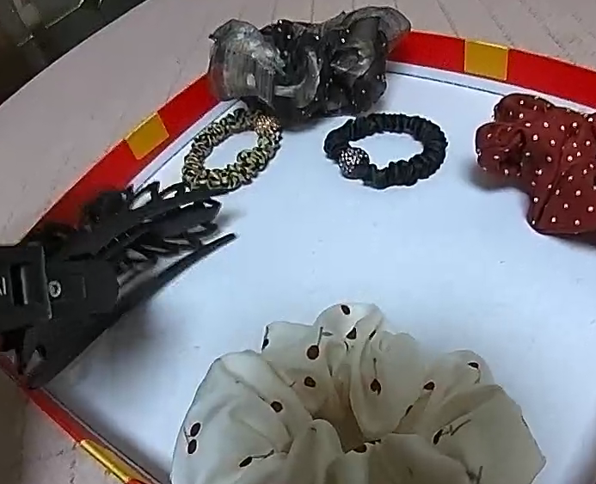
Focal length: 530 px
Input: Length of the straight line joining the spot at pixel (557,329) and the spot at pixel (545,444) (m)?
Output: The actual distance between the spot at pixel (557,329) and the spot at pixel (545,444) is close to 0.042 m.
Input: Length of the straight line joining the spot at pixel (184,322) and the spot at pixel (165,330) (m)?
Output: The actual distance between the spot at pixel (184,322) and the spot at pixel (165,330) is close to 0.009 m.
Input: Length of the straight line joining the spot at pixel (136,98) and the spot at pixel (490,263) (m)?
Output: The actual distance between the spot at pixel (136,98) and the spot at pixel (490,263) is close to 0.313 m.
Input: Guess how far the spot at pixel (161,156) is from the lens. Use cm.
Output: The estimated depth of the spot at pixel (161,156) from the camera is 29.4 cm.
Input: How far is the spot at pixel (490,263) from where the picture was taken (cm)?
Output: Relative to the camera, the spot at pixel (490,263) sits at a depth of 18.6 cm.
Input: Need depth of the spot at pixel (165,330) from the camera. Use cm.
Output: The spot at pixel (165,330) sits 20.5 cm from the camera.
